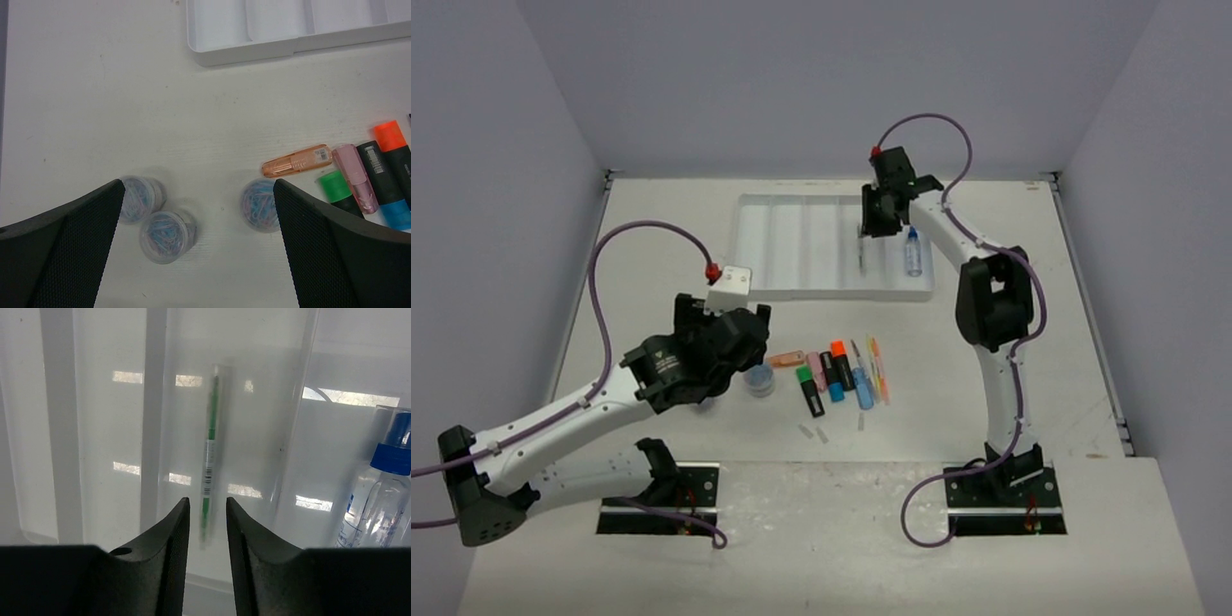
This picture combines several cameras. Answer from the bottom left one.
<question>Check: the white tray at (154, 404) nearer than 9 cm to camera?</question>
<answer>nope</answer>
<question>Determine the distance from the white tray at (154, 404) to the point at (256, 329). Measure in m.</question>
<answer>0.093 m</answer>
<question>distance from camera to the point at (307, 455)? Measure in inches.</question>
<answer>7.4 in</answer>
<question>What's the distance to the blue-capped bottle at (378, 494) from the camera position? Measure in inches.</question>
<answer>6.6 in</answer>
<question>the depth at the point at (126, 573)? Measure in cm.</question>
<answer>4.5 cm</answer>
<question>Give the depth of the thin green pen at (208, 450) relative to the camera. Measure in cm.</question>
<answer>20.1 cm</answer>
